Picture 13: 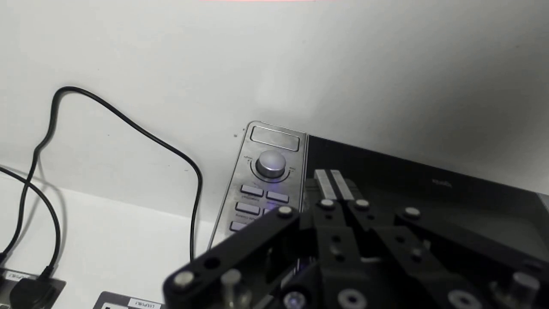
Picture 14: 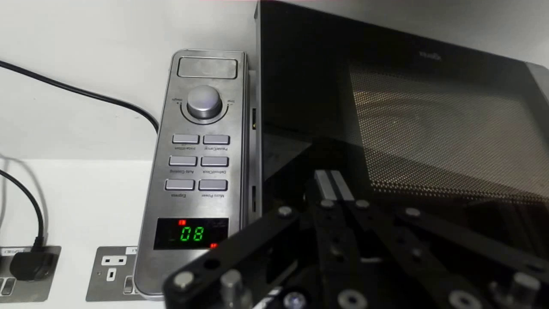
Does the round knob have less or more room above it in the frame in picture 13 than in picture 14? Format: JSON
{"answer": "more"}

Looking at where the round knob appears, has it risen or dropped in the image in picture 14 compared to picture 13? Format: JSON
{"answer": "risen"}

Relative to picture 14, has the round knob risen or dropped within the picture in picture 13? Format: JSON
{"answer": "dropped"}

